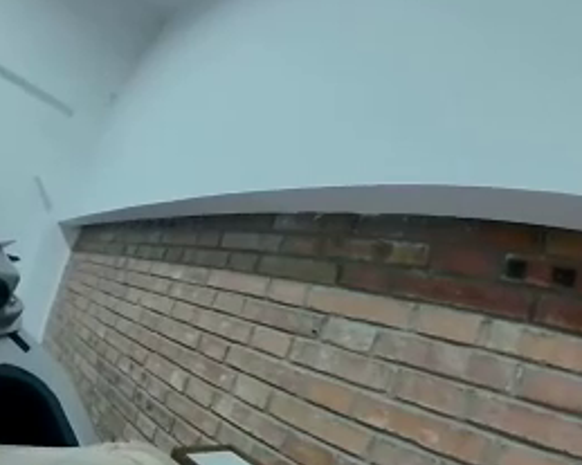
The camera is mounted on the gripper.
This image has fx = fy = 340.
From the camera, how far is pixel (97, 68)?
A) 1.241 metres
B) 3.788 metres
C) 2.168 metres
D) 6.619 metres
C
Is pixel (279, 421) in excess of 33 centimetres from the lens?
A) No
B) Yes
B
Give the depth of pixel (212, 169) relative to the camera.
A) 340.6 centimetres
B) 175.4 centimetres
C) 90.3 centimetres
C
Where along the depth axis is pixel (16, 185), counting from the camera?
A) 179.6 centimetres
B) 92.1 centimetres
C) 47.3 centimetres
A
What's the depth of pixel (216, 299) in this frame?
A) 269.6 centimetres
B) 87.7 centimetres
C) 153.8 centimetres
B
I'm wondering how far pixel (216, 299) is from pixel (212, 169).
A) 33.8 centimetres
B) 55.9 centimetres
A
